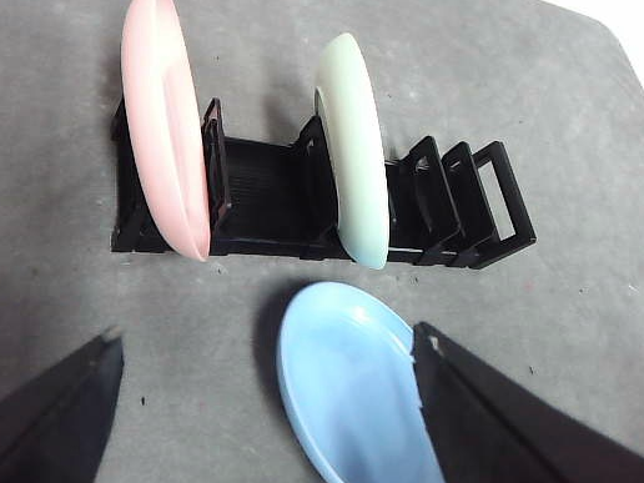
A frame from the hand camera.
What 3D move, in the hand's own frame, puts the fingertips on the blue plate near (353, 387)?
7.2 centimeters right, 24.5 centimeters down, 29.7 centimeters forward
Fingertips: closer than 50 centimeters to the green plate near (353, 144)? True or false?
true
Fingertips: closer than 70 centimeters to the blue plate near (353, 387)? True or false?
true
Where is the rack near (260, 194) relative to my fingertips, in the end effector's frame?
0.9 centimeters left, 10.3 centimeters down, 39.6 centimeters forward
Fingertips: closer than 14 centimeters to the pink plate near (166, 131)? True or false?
false
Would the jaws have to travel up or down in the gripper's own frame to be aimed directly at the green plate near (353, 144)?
down
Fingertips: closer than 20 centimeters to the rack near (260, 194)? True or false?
false
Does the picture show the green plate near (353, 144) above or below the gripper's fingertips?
above
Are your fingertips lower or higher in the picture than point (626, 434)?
higher
